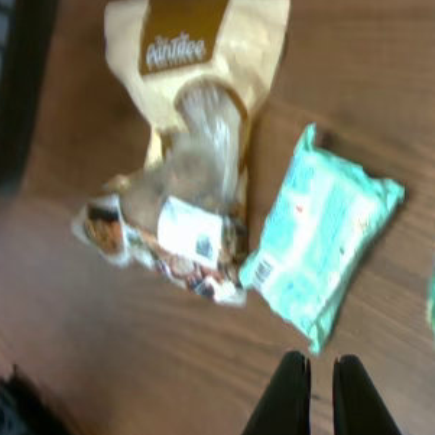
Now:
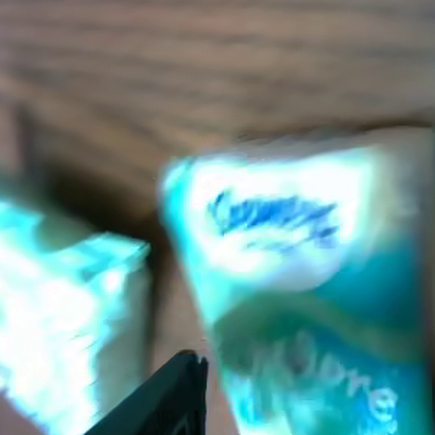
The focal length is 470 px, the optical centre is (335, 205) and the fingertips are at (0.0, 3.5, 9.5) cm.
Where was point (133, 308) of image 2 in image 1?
[382, 223]
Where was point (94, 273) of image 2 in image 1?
[381, 194]
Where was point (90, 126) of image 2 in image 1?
[371, 144]
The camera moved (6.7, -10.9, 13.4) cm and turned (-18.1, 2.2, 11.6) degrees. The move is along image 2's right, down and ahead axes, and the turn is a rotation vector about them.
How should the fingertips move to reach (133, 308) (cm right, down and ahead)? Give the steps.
In image 1: (382, 223)
Lens distortion: small
Corrected for the turn = (382, 223) rotated by (18.1, -2.2, -11.6) degrees = (353, 64)
Disparity in y = 64 - 308 = -244 px
Pixels from centre = 64 - 205 = -141 px
Depth = (focal length * move down - pixels from centre * move ahead) / disparity = (470 * (-10.9) - (-141) * 13.4) / (-244) = (-5123 - (-1889.4)) / (-244) = -3233.6 / (-244) = 13.3 cm
Right of the camera = (x - centre x) * depth / focal length = (133 - 335) * 13.3 / 470 = -5.7 cm
Down from the camera = (y - centre y) * depth / focal length = (308 - 205) * 13.3 / 470 = 2.9 cm
From the fingertips = (right, down, depth) - fingertips = (-5.7, 2.9, 13.3) - (0.0, 3.5, 9.5) = (-5.7, -0.6, 3.8) cm
Would closing now pinch that exact spot? no
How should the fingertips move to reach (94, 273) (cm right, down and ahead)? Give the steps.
In image 1: (381, 194)
Lens distortion: small
Corrected for the turn = (381, 194) rotated by (18.1, -2.2, -11.6) degrees = (346, 32)
Disparity in x = 346 - 94 = 252 px
Pixels from centre = 346 - 335 = 11 px
Depth = (focal length * move right - pixels from centre * move ahead) / disparity = (470 * 6.7 - 11 * 13.4) / 252 = (3149 - 147.4) / 252 = 3001.6 / 252 = 11.9 cm
Right of the camera = (x - centre x) * depth / focal length = (94 - 335) * 11.9 / 470 = -6.1 cm
Down from the camera = (y - centre y) * depth / focal length = (273 - 205) * 11.9 / 470 = 1.7 cm
From the fingertips = (right, down, depth) - fingertips = (-6.1, 1.7, 11.9) - (0.0, 3.5, 9.5) = (-6.1, -1.8, 2.4) cm
Would closing now pinch that exact spot? no
